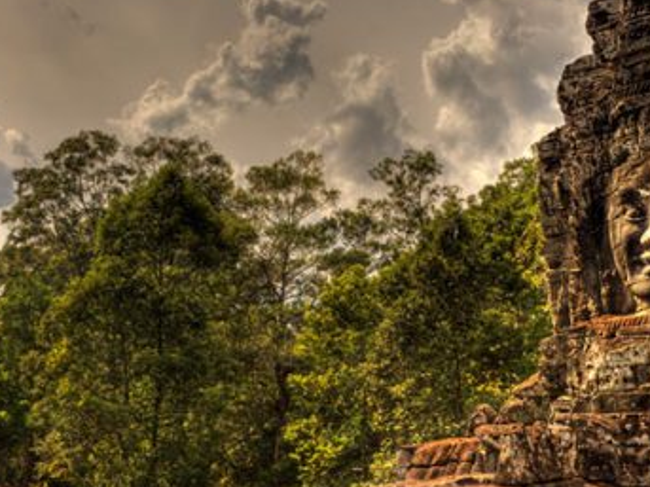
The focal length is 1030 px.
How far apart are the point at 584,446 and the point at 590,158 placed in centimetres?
373

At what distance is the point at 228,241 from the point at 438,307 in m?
4.92

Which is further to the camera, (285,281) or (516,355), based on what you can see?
(285,281)

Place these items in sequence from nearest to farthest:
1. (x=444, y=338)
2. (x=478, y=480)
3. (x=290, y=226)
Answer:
(x=478, y=480) < (x=444, y=338) < (x=290, y=226)

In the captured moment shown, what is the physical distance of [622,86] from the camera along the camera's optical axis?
28.4ft

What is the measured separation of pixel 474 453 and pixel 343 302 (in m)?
15.7

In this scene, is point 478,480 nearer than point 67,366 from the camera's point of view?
Yes

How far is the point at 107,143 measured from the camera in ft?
114

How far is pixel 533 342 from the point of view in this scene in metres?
18.2

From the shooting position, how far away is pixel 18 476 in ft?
90.0

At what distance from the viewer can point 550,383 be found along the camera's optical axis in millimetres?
9244

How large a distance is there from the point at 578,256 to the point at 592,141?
1101 millimetres

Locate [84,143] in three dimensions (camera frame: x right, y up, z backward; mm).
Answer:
(-8029, 3337, -34575)

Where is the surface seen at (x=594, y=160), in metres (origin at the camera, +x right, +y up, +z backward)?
(2.52, 0.78, -9.62)

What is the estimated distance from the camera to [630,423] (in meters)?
6.61

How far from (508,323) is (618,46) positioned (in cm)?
963

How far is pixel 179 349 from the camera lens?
60.6ft

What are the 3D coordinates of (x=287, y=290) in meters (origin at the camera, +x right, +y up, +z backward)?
(-1.21, -1.53, -32.90)

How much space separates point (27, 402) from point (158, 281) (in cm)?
999

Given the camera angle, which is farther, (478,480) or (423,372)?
(423,372)

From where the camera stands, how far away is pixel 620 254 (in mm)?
7997

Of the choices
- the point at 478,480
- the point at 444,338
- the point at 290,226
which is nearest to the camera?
the point at 478,480

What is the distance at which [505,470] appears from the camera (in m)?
6.61
